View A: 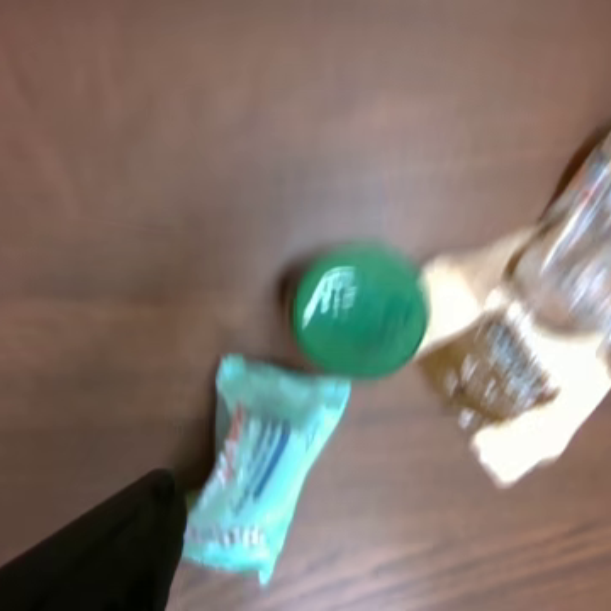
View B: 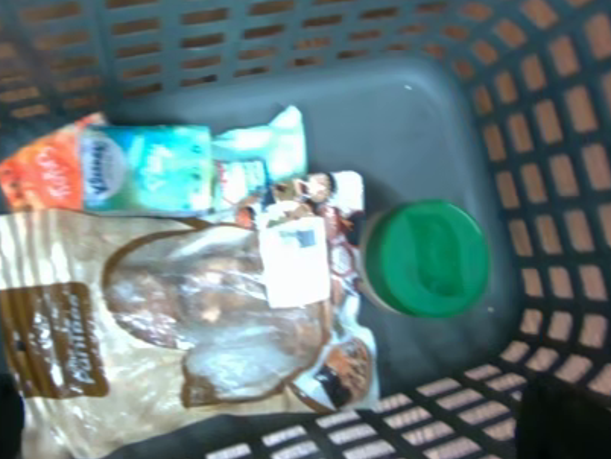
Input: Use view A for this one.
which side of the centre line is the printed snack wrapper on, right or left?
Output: right
